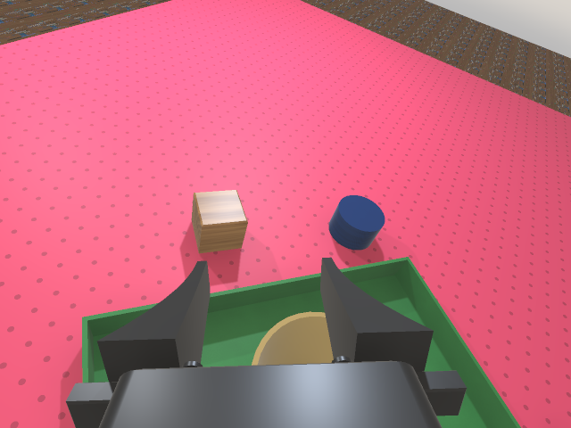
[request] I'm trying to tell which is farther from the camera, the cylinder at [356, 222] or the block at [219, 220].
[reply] The cylinder
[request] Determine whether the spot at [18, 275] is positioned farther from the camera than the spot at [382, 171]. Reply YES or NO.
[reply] NO
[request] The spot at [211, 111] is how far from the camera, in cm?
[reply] 47.5 centimetres
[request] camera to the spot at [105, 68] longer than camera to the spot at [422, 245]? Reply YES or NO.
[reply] YES
